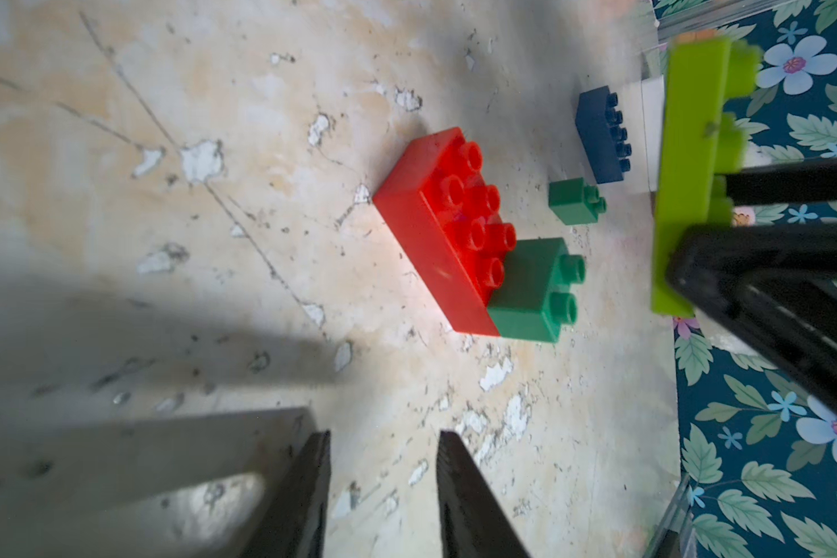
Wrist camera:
Query: Which side of the blue brick @ <596, 136> do I nudge, left or right, so it ends up closer to the middle of the image?
Result: Right
Query: Answer false or true: the red brick @ <438, 228> is to the right of the blue brick @ <596, 136>.
Result: False
Query: After applying np.flipud to the image, which would appear lower, the blue brick @ <596, 136> or the red brick @ <438, 228>?
Result: The blue brick
Query: If the photo were rotated 90 degrees clockwise, which would be further left: the red brick @ <438, 228> or the blue brick @ <596, 136>?
Result: The red brick
